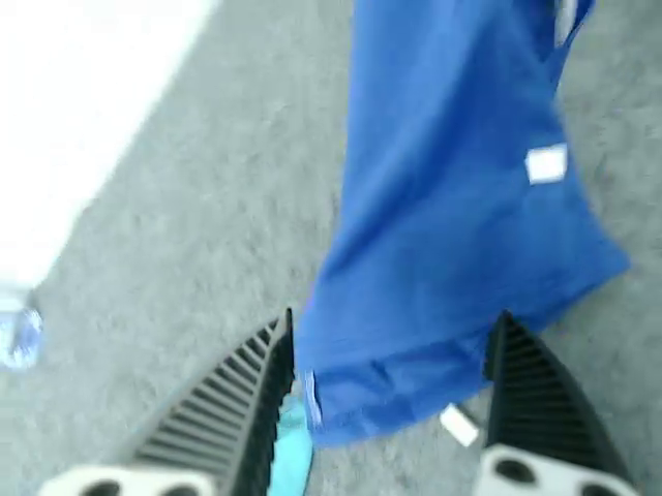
Please identify which of pixel x=647, y=443 and pixel x=61, y=337 is nearest the camera. Tell me briefly. Between pixel x=647, y=443 and pixel x=61, y=337, the lens is nearest to pixel x=647, y=443.
Please identify which of pixel x=139, y=330 and pixel x=169, y=444 is nearest the camera. Tell me briefly. Between pixel x=139, y=330 and pixel x=169, y=444, the lens is nearest to pixel x=169, y=444.
Please identify which of pixel x=331, y=130 and pixel x=126, y=138 is nearest the camera. Tell me briefly. Between pixel x=331, y=130 and pixel x=126, y=138, the lens is nearest to pixel x=331, y=130.
Please compute the straight-line distance between pixel x=169, y=444 and pixel x=139, y=330. Answer in centimeters. Tell me briefly. The straight-line distance between pixel x=169, y=444 and pixel x=139, y=330 is 37.4 cm.
Give me the range from the camera to pixel x=216, y=61. Answer in centimeters. Tell me briefly. The camera is separated from pixel x=216, y=61 by 47.3 cm.
